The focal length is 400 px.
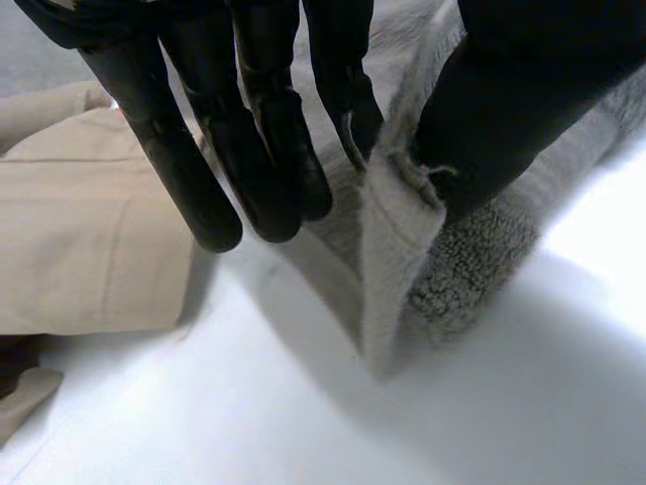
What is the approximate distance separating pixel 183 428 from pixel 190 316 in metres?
0.05

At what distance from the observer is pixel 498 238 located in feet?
0.46

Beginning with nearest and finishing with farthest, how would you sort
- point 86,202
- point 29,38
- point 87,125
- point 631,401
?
point 631,401 < point 86,202 < point 87,125 < point 29,38

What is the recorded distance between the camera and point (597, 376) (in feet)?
0.36

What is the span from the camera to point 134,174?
0.20 meters

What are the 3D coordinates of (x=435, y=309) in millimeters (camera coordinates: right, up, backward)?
(39, -22, -137)

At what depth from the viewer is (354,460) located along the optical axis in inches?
5.10

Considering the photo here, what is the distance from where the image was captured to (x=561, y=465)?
10.4 cm

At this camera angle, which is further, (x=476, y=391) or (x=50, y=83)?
(x=50, y=83)

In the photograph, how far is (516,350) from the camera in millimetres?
124

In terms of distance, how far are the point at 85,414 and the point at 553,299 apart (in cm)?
21.9

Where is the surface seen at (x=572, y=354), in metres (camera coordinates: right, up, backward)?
(0.073, -0.032, -0.115)

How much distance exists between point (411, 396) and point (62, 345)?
0.21 m

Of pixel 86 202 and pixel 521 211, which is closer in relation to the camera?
pixel 521 211

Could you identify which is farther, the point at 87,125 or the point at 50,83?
the point at 50,83

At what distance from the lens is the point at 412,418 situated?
12.5cm

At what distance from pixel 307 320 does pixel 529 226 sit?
0.09 m

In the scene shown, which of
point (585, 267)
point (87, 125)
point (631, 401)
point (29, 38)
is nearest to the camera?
point (631, 401)

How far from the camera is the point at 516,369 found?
0.391 feet

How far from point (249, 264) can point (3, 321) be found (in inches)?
4.25

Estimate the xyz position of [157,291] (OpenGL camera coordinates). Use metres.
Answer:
(-0.077, -0.021, -0.183)

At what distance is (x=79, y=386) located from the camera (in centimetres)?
21.3

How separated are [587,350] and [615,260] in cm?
3.2
